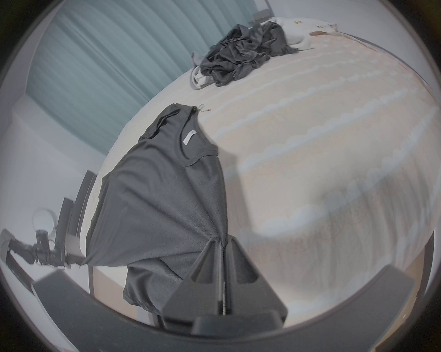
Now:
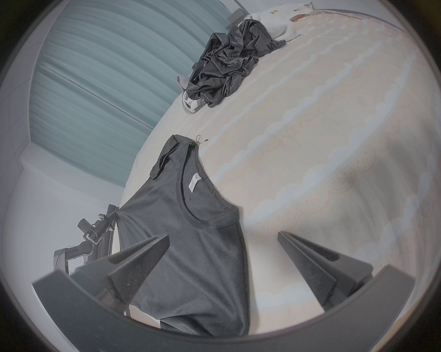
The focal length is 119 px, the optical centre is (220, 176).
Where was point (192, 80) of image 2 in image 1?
[208, 58]
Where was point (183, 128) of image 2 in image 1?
[186, 99]
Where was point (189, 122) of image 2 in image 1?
[193, 96]
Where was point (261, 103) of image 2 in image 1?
[264, 89]
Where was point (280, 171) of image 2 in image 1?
[269, 135]
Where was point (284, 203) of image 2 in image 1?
[269, 155]
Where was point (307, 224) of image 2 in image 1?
[286, 170]
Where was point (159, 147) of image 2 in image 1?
[154, 115]
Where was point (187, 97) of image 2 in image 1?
[197, 73]
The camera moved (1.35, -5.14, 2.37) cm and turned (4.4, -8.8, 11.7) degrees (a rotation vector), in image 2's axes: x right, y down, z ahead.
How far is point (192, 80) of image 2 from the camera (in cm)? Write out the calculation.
Same point in image 1: (208, 58)
Lens distortion: too large to triangulate
Estimated depth ≈ 24.6 cm
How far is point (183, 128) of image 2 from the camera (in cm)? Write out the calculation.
Same point in image 1: (186, 99)
Lens distortion: too large to triangulate
Estimated depth ≈ 36.7 cm
